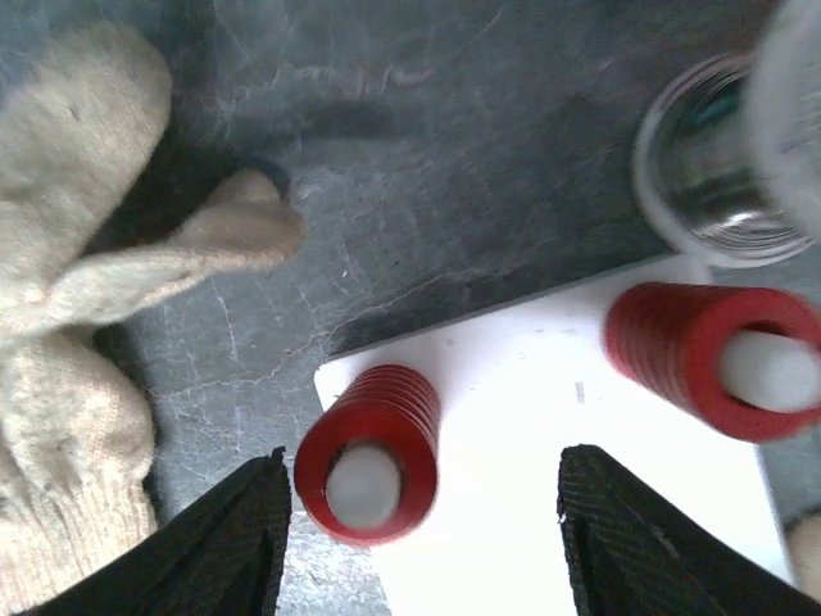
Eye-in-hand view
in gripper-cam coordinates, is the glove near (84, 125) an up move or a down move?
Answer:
up
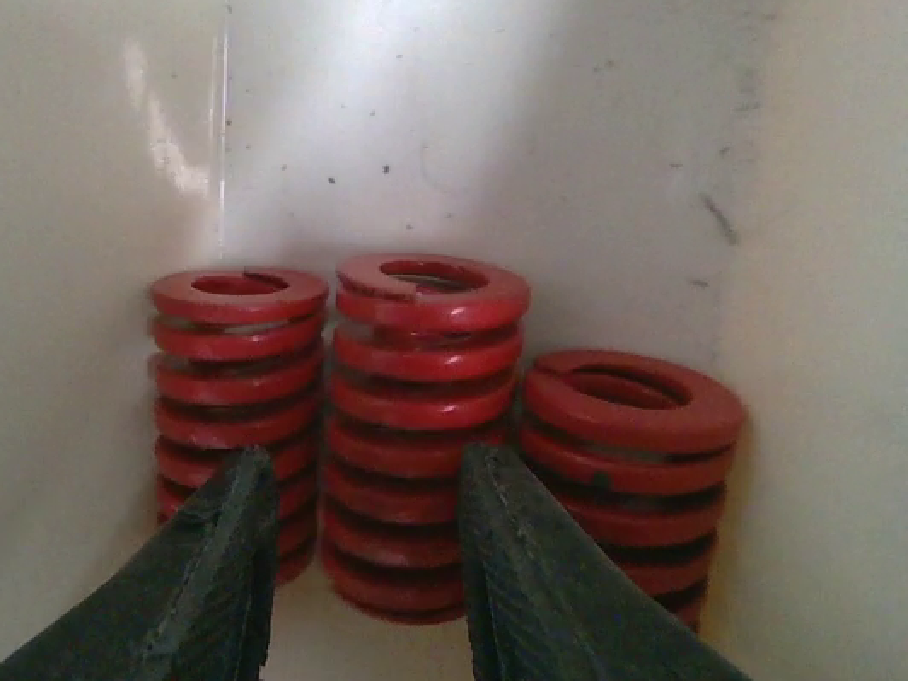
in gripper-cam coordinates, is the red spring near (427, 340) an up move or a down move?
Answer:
up
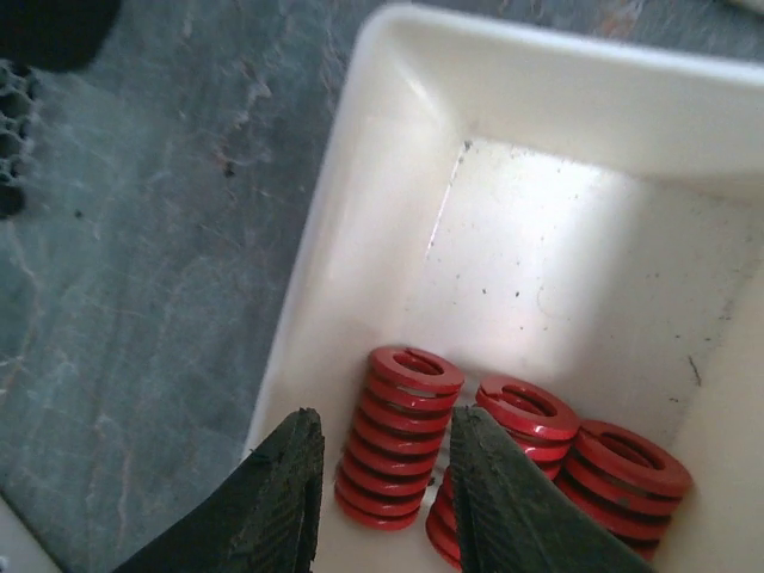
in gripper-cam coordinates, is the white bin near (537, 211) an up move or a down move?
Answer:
up
